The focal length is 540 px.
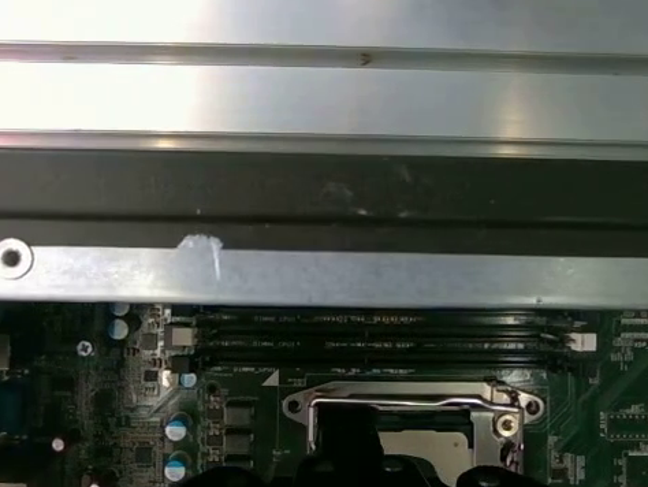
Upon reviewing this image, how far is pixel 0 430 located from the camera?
0.661 ft

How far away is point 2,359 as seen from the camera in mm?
186

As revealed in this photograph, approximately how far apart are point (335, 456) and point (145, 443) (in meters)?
0.122

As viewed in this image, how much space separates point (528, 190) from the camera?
66 mm

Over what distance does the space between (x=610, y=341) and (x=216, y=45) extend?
0.689 feet

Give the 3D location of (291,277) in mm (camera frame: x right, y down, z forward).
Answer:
(-4, 4, 66)

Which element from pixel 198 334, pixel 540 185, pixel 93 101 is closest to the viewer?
pixel 540 185

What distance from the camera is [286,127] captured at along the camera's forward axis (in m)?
0.243

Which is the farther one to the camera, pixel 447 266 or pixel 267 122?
pixel 267 122

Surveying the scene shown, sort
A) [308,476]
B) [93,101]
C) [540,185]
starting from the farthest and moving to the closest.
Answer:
[93,101] → [308,476] → [540,185]

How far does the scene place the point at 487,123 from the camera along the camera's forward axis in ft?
0.812

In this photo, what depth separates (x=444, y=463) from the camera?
0.683 feet

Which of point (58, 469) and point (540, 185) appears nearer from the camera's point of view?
point (540, 185)

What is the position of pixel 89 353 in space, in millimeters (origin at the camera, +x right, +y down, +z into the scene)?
(-91, 43, 210)

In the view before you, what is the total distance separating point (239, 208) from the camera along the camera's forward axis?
65 mm

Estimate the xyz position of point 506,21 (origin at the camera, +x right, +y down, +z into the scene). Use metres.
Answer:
(0.084, -0.103, 0.248)

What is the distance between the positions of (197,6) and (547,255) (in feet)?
0.728

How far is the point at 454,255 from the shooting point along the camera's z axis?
6.7 cm

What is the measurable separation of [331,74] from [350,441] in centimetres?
17.1

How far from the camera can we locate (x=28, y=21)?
23.6cm

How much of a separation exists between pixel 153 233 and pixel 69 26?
21.8 cm

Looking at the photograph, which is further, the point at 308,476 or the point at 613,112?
the point at 613,112
